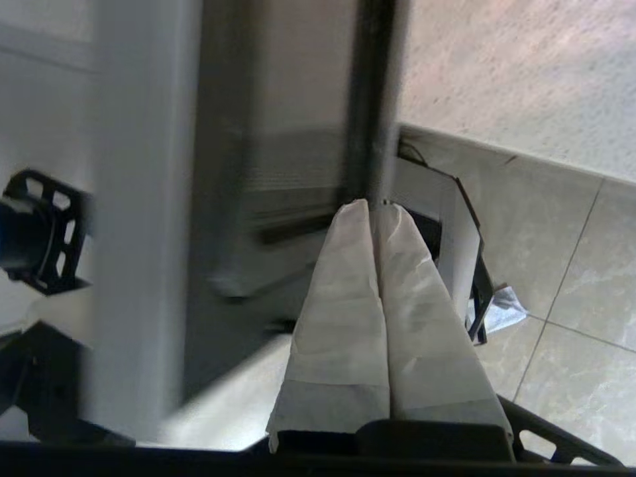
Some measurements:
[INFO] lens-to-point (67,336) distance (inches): 10.4
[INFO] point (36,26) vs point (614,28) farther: point (36,26)
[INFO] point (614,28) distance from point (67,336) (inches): 16.5
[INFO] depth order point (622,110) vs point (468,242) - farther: point (468,242)
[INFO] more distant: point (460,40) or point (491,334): point (491,334)
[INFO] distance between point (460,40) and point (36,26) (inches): 18.4
